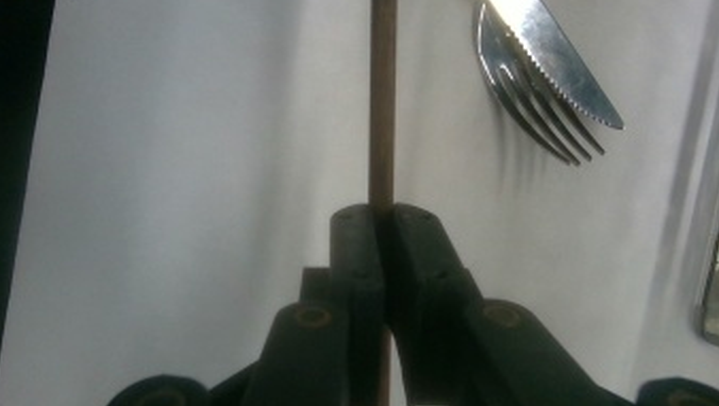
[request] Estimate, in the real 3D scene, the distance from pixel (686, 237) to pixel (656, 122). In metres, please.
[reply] About 0.048 metres, straight-line.
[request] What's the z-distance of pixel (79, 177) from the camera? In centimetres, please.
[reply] Roughly 13.1 centimetres from the viewpoint.
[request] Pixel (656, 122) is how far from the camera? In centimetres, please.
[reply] Somewhere near 18.2 centimetres.
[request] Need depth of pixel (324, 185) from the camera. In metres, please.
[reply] Roughly 0.150 metres.
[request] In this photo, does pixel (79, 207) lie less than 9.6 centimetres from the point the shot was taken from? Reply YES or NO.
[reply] NO
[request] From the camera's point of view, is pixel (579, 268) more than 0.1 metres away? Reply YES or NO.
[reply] YES
